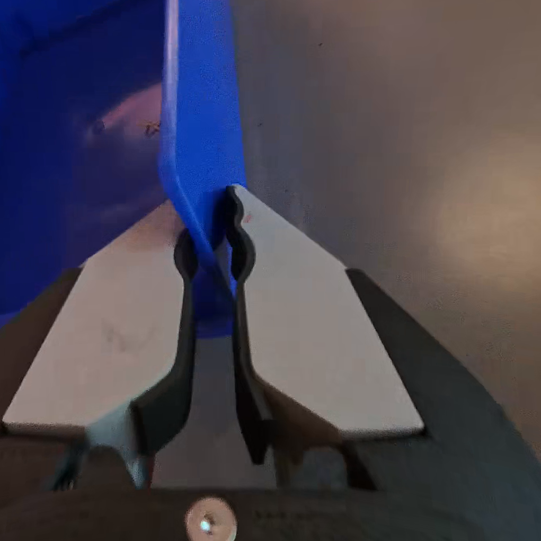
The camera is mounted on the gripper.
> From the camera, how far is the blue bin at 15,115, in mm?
279 mm
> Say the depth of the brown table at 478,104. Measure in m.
0.184 m
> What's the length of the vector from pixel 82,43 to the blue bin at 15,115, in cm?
7.3 cm
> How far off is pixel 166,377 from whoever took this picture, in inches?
2.8 in
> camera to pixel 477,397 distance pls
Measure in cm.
7.6 cm
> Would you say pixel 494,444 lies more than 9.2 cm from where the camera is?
no
